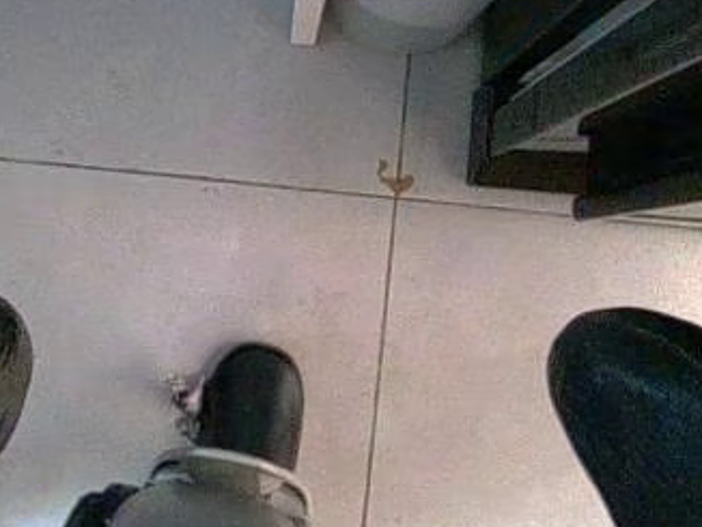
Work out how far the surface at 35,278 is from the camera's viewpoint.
~62.0 cm
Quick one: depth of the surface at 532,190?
~62.8 cm
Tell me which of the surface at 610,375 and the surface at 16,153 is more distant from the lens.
The surface at 16,153
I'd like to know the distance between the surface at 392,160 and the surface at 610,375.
~55.4 cm
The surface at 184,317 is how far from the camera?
~63.1 cm
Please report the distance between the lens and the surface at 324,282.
~64.2 cm
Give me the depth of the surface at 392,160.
~64.4 cm
